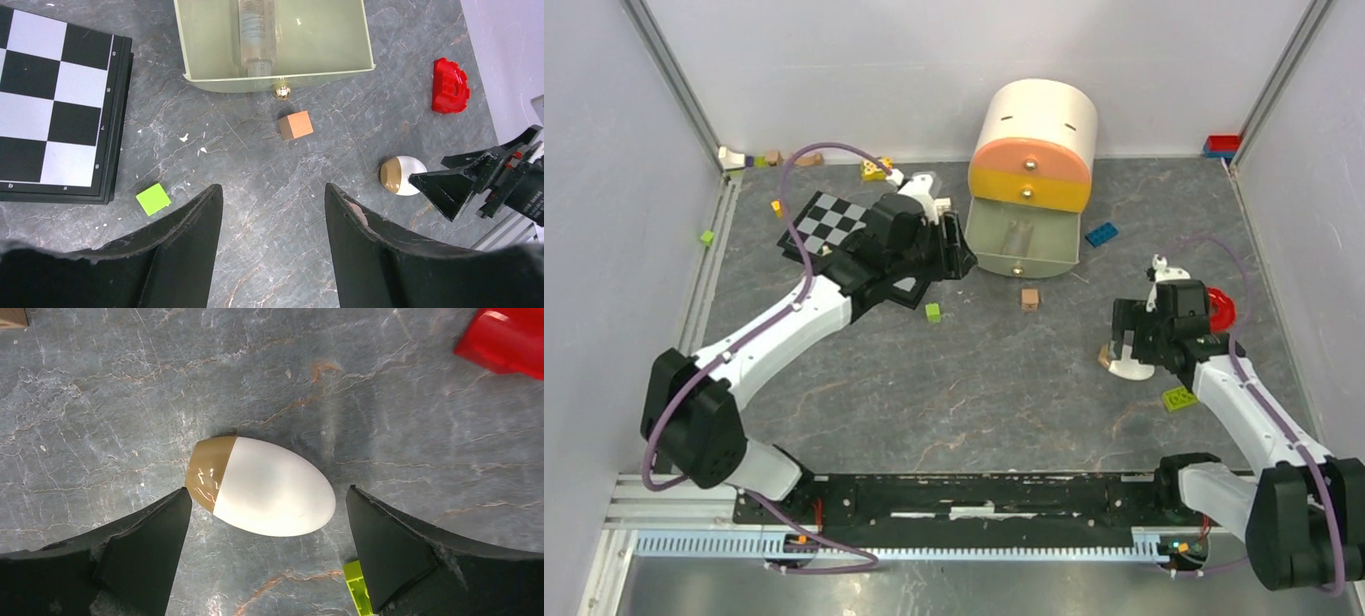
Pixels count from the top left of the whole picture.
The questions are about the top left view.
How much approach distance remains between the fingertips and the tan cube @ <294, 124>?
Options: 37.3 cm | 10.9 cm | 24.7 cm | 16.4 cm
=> 16.4 cm
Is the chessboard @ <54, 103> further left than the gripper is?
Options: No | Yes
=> Yes
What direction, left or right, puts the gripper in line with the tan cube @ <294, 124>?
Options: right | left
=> right
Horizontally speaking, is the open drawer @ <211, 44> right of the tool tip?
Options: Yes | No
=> No
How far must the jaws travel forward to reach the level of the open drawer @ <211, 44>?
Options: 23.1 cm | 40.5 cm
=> 23.1 cm
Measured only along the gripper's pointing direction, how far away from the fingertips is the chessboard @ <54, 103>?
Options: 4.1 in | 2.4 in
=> 4.1 in
